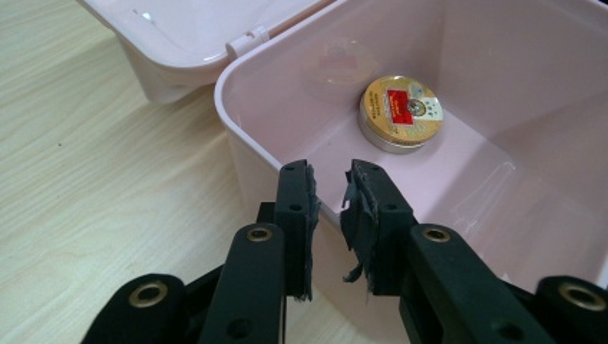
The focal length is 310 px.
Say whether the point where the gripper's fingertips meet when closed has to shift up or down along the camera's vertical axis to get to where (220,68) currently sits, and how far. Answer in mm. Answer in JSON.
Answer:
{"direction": "up", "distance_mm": 56}

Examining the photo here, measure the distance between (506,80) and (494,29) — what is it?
0.042m

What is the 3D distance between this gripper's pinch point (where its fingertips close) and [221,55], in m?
0.084

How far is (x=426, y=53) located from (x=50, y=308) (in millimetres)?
337

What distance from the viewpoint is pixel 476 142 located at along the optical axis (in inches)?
11.25

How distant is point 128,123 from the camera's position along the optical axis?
0.873ft

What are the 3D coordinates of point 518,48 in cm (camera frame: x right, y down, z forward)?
(15.6, -9.0, 22.4)

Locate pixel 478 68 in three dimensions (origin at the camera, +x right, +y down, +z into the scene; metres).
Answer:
(0.143, -0.085, 0.254)

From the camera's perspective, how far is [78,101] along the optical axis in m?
0.273

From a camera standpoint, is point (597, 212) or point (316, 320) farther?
point (597, 212)

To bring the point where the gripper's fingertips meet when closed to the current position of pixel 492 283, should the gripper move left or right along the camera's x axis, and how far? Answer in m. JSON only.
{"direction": "right", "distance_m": 0.025}

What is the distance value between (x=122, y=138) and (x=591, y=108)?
0.356 meters

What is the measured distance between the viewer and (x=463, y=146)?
283 millimetres

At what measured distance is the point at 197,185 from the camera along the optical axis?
24.5 cm

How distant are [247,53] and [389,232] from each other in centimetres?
10.3

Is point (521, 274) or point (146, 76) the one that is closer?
point (146, 76)

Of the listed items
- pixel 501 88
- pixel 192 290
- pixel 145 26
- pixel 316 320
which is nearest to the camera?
pixel 192 290

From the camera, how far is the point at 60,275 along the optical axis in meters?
0.206

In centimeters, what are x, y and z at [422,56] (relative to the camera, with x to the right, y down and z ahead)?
(10.5, -10.2, 27.4)

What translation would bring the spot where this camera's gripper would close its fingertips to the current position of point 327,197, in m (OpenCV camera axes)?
(0.009, 0.012, 0.135)

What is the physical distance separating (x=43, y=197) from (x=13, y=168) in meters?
0.038

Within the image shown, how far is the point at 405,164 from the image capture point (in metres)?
0.269

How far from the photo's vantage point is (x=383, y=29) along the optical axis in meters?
0.220

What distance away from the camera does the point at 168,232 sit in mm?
226

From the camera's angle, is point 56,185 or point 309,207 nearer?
point 309,207

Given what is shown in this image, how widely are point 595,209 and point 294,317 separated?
0.852 ft

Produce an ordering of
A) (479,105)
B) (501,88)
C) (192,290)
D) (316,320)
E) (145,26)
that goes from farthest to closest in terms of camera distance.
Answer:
(479,105) → (501,88) → (316,320) → (145,26) → (192,290)
